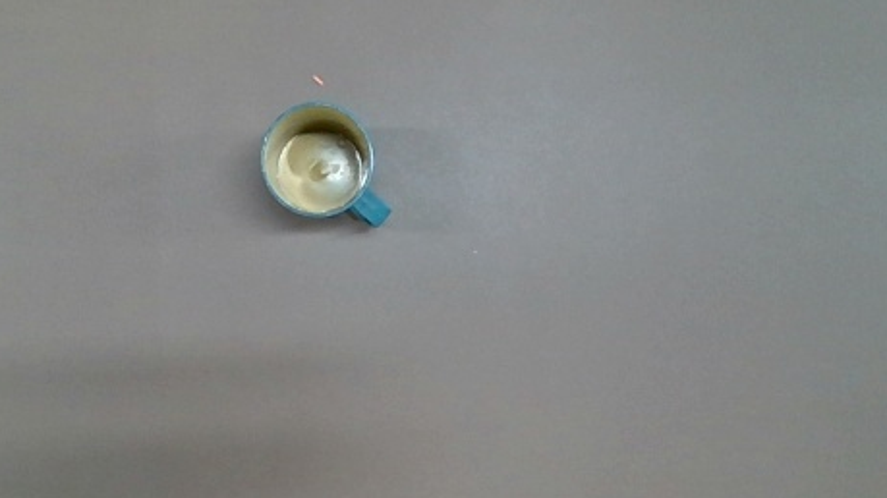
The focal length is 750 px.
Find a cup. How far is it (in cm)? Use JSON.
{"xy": [317, 159], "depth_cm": 63.5}
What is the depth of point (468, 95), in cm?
63.5
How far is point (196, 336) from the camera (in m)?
0.647
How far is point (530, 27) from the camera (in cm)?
63.2
